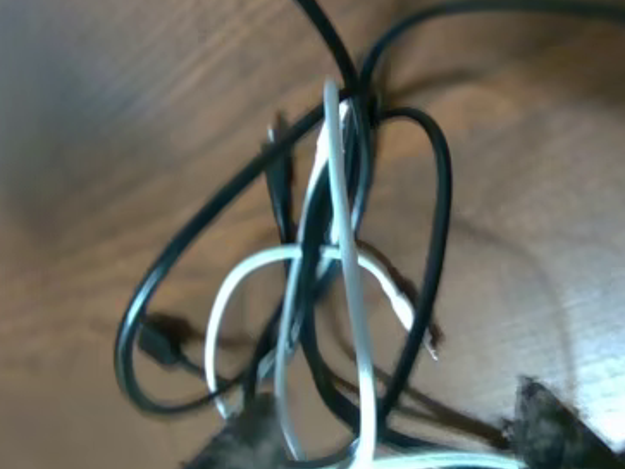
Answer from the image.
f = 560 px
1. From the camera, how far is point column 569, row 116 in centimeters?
15.7
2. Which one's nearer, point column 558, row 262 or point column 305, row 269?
point column 558, row 262
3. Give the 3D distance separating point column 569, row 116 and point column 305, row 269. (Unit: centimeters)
10.6
